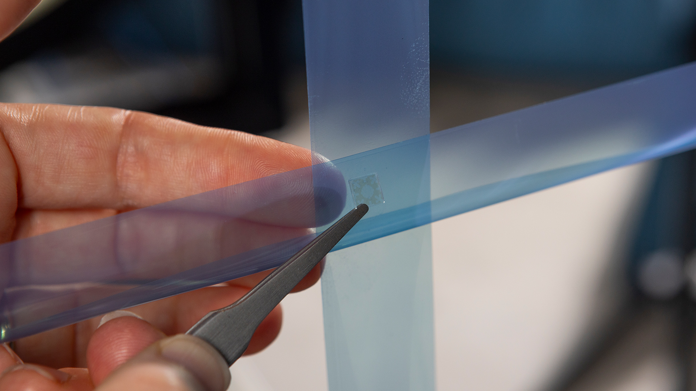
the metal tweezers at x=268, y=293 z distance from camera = 10.0 cm
